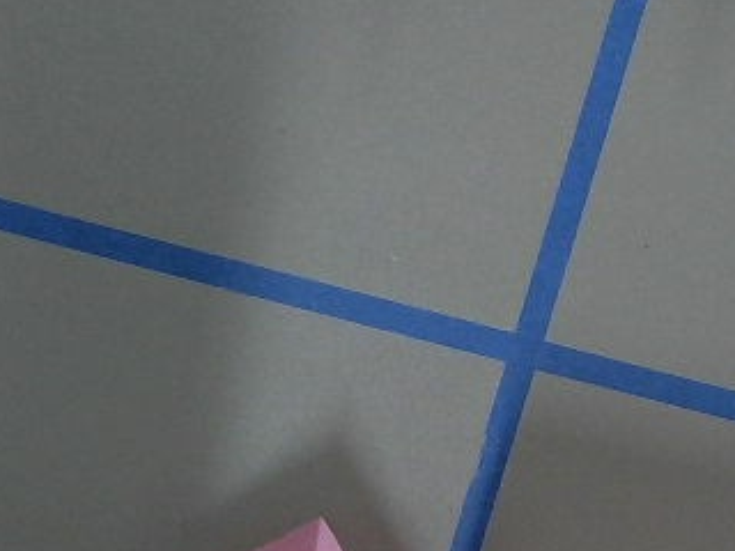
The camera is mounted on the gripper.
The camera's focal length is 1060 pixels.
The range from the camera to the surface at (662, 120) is 0.33 m.
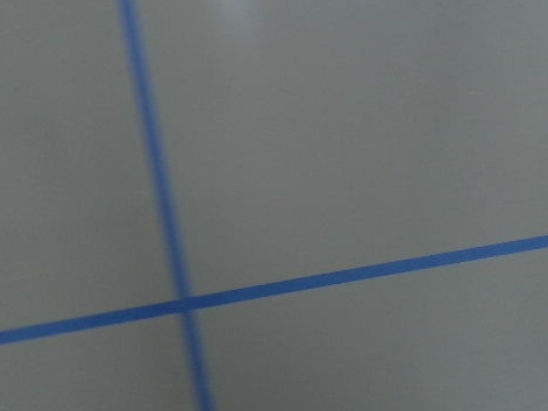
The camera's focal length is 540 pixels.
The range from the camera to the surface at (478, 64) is 0.45 m.
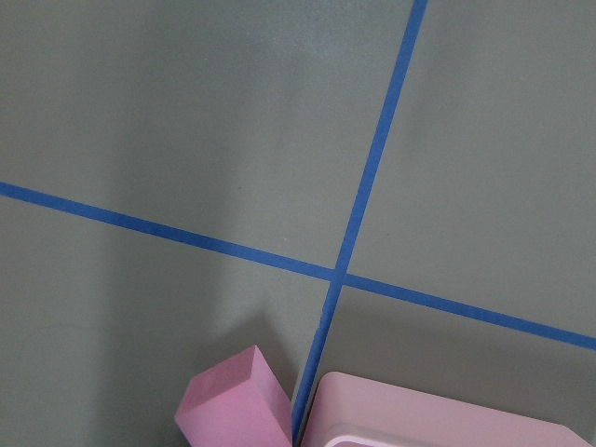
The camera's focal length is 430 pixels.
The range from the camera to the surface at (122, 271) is 0.34 m.
